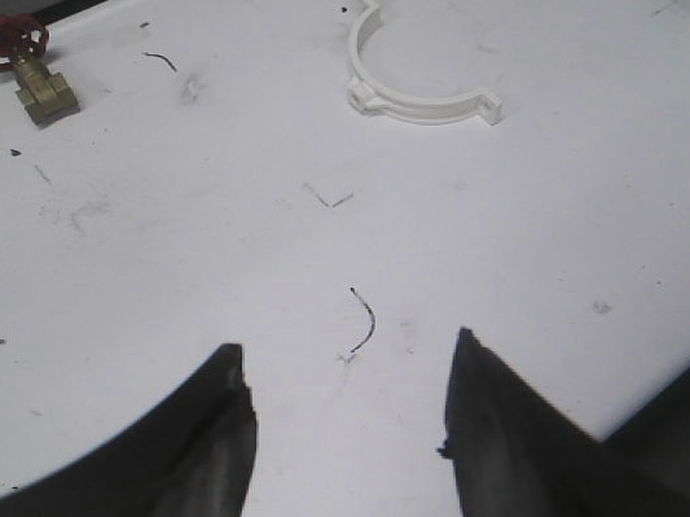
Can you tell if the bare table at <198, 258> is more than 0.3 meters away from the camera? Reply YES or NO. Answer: YES.
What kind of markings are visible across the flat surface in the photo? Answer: The surface bears scattered dark scuffs, specks and short lines.
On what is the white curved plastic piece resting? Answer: On a white surface
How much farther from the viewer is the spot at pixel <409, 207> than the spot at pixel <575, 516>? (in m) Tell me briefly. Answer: Looks like 0.344 meters.
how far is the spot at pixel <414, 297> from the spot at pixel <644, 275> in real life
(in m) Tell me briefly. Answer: Around 0.140 meters.
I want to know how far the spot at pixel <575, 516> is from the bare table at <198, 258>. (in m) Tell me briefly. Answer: ~0.351 meters
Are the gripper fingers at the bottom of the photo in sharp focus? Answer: No, the gripper fingers appear blurred.
